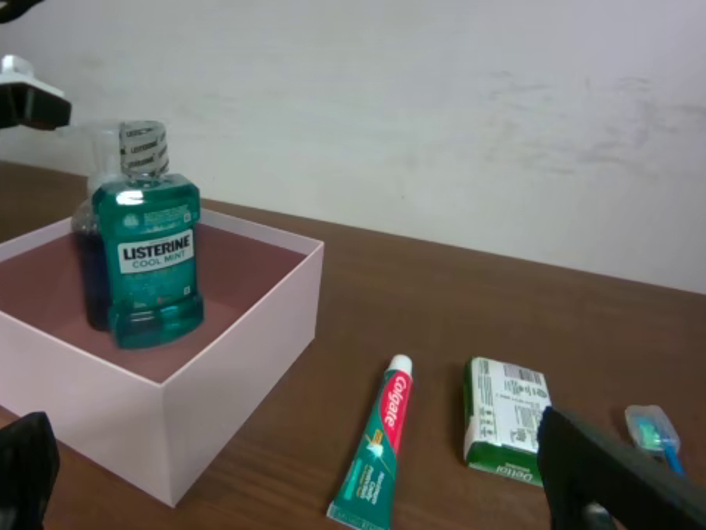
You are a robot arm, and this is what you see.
### Looking through the wrist camera, on which side of the gripper would you find the green mouthwash bottle at (147, 206): right or left?
Left

### If the wrist camera rolled 180 degrees about its lens axis, on which side of the toothpaste tube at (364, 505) would the green mouthwash bottle at (147, 206) appear, right or left?
Right

### Which of the green mouthwash bottle at (147, 206) or the toothpaste tube sits with a smaller gap to the image's upper border?
The green mouthwash bottle

### If the gripper moved left, as seen from its wrist camera, would that carry it toward the toothpaste tube?
No

